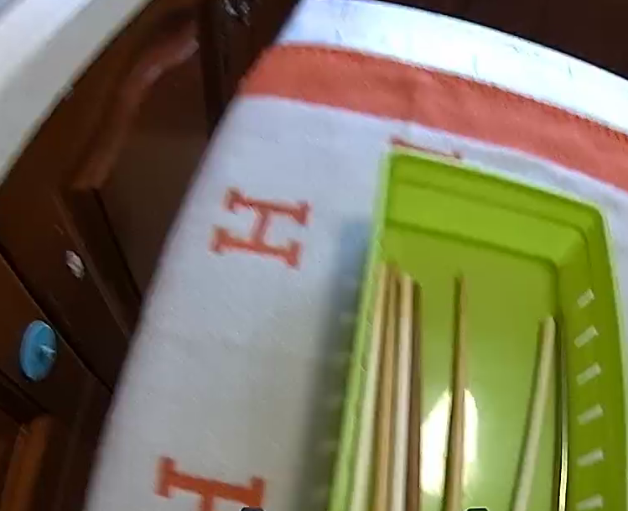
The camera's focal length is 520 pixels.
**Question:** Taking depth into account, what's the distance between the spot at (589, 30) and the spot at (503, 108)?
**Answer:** 68.1 cm

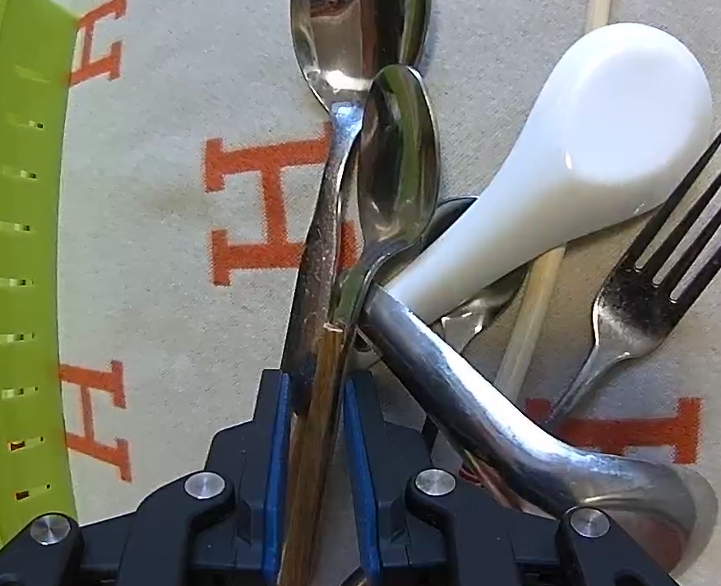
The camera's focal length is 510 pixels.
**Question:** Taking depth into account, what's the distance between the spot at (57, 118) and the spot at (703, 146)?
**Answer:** 21.6 cm

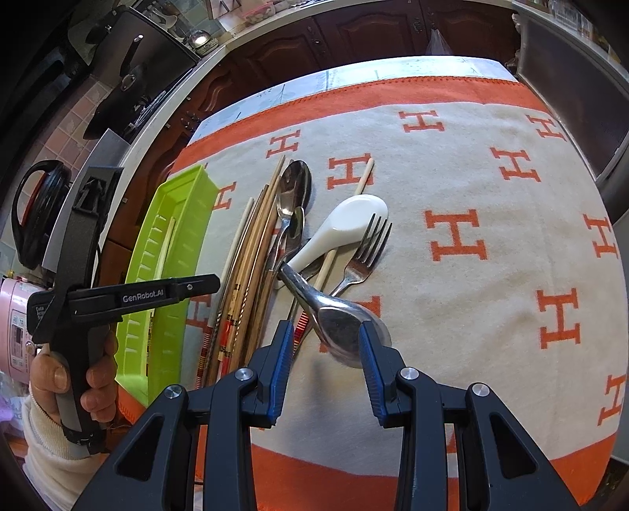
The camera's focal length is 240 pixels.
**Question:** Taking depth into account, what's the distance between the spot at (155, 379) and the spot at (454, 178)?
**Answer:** 35.1 cm

